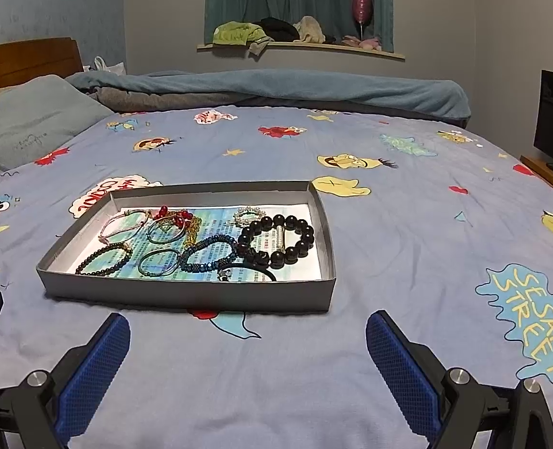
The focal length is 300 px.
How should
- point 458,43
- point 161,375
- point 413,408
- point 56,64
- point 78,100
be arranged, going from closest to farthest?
point 413,408 → point 161,375 → point 78,100 → point 56,64 → point 458,43

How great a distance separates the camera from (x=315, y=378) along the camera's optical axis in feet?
0.587

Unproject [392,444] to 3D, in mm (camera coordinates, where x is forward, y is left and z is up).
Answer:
(130, -74, -129)

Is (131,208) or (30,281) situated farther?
(131,208)

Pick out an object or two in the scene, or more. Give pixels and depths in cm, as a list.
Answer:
- red beads (174, 217): 37.0 cm

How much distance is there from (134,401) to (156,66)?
2564mm

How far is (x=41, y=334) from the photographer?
0.194 meters

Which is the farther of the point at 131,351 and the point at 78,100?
the point at 78,100

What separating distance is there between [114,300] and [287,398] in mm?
179

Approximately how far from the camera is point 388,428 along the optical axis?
0.141 meters

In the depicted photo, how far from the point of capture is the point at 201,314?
0.233 meters

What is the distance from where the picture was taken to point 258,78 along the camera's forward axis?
1.104m

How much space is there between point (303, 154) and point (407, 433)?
546 millimetres

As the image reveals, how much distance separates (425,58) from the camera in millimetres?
1878

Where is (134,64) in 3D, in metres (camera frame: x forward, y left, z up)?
(2.049, 1.175, 1.395)

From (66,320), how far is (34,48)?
1.683m

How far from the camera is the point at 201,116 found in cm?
91.6

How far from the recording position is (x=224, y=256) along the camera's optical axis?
30.8 cm
